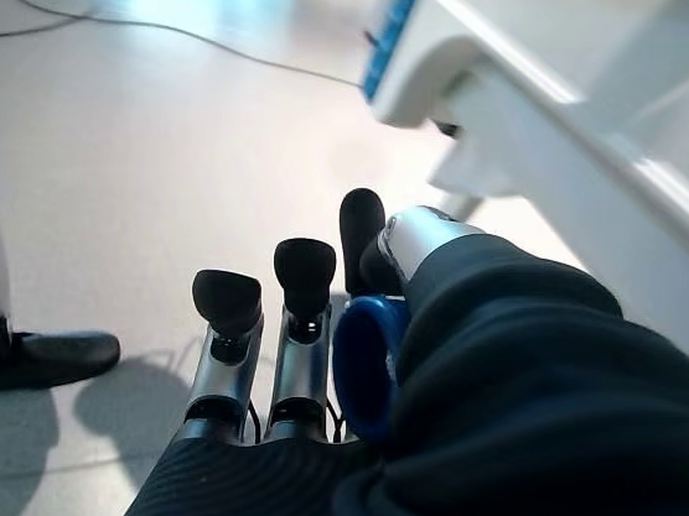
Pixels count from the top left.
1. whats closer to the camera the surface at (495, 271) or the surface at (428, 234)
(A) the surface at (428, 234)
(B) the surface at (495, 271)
B
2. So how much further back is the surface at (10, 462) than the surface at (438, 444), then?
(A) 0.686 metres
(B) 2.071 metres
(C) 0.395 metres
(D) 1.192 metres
C
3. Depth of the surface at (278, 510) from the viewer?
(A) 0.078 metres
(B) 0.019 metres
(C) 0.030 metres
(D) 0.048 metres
A
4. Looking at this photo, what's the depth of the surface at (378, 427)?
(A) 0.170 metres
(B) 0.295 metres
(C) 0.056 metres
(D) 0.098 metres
D
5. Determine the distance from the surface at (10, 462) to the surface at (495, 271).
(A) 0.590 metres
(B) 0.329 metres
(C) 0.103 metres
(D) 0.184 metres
A
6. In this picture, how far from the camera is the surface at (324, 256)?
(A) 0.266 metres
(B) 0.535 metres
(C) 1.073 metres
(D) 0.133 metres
D
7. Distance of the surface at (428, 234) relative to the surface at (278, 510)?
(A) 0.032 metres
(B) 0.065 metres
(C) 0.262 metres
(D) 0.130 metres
B
